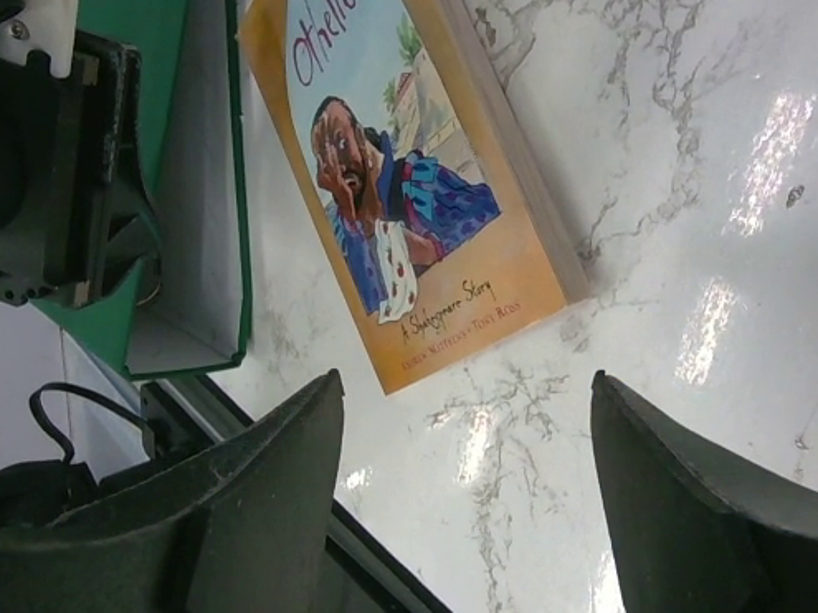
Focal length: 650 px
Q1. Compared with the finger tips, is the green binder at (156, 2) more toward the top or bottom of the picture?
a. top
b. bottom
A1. a

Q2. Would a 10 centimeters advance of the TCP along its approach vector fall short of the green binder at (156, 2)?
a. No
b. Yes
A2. b

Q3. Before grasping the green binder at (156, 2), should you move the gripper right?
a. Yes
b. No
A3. b

